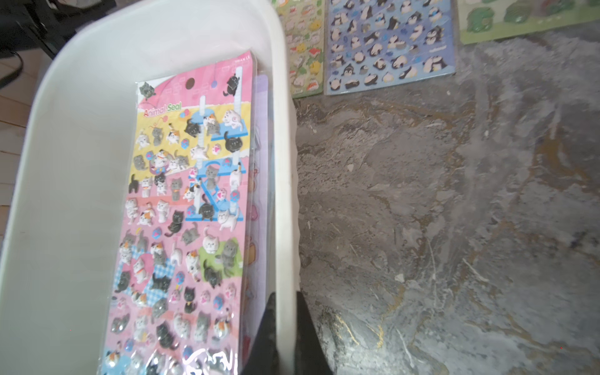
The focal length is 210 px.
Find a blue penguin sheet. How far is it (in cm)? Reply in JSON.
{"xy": [390, 43], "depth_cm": 18.1}
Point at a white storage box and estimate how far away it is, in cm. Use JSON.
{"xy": [159, 38], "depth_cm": 12.9}
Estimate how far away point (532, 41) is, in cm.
14.3
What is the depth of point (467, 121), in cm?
15.2
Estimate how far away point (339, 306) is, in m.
0.17
